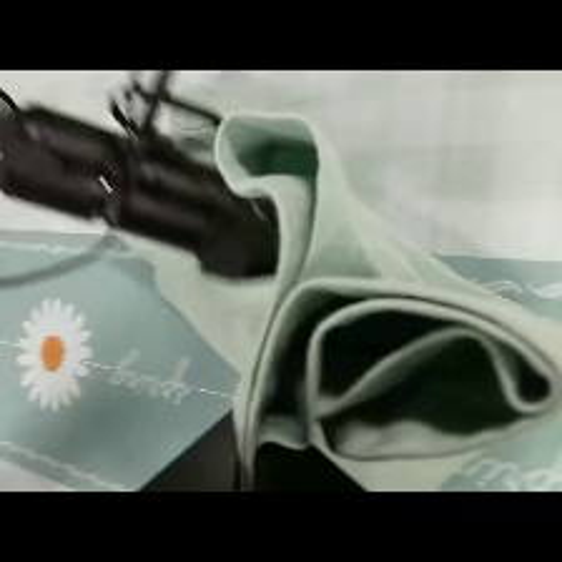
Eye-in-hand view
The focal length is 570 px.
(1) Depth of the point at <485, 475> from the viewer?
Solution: 38.1 centimeters
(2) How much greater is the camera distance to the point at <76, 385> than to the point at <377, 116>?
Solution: 15.8 centimeters
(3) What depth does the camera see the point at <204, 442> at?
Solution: 16.1 centimeters
